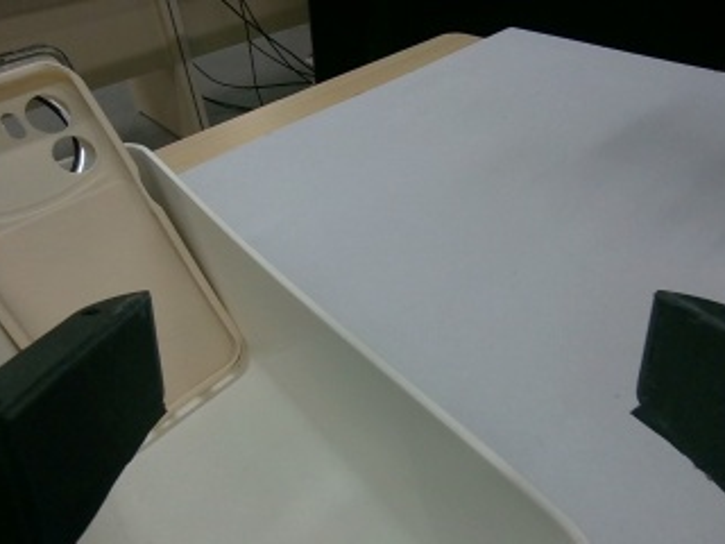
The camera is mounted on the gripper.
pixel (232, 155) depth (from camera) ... 17.1 in.
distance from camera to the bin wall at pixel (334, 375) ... 6.9 in.
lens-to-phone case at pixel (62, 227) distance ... 8.7 in.
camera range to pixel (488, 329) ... 10.8 in.
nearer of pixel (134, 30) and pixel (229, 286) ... Pixel (229, 286).
